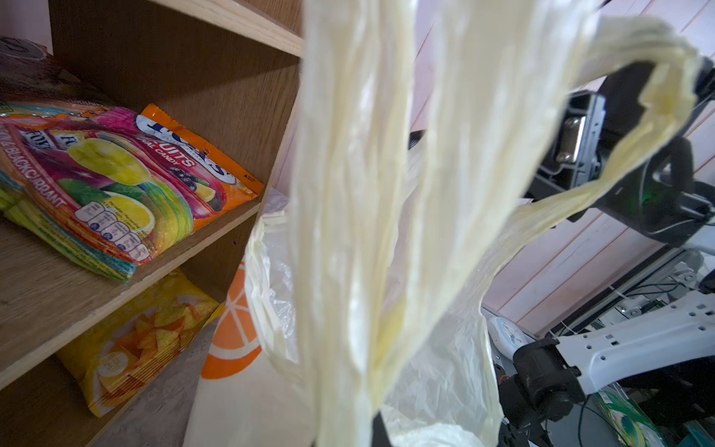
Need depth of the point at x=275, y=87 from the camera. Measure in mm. about 230 mm
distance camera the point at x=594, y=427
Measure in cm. about 55.6 cm
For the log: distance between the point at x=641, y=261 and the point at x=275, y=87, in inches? about 34.5 in
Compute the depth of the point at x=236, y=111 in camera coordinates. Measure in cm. about 24.5 cm
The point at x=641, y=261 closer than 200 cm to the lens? yes
